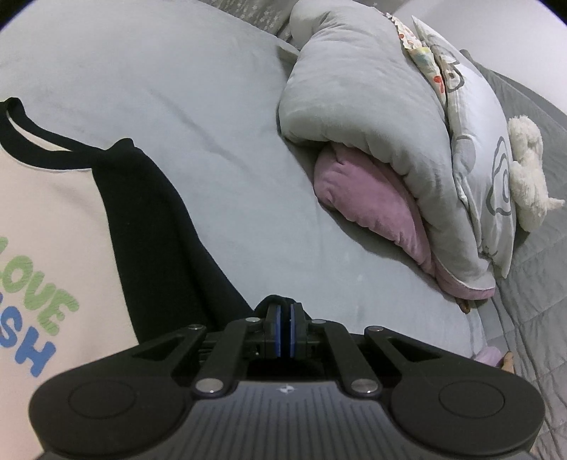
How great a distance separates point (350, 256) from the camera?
31.3 centimetres

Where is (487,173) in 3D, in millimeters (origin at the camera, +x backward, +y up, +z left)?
(-294, 106, -297)

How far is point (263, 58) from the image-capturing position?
587 mm

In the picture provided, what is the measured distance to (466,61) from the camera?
1.318ft

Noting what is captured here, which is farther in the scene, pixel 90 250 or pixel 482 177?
pixel 482 177

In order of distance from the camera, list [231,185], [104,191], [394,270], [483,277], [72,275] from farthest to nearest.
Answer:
[483,277] → [394,270] → [231,185] → [104,191] → [72,275]

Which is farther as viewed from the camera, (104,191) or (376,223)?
(376,223)

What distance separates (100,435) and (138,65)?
0.430m

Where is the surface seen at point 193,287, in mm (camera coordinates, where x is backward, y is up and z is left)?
(-174, -29, 64)

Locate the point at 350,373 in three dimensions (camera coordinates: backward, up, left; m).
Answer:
(-0.065, -0.035, -0.018)

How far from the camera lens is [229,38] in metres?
0.548

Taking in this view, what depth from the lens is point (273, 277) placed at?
229mm

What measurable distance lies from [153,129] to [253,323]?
24.0 cm

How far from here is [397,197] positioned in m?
0.316

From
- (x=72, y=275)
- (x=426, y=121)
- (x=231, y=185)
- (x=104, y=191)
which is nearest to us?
(x=72, y=275)

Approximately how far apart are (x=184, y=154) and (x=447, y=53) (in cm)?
56.6

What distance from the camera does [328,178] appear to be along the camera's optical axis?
33.3 centimetres

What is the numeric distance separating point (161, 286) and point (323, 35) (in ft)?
1.582

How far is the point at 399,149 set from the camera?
0.922ft

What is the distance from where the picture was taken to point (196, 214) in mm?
217

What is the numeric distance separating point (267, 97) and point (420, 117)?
283 millimetres

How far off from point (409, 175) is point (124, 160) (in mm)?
313
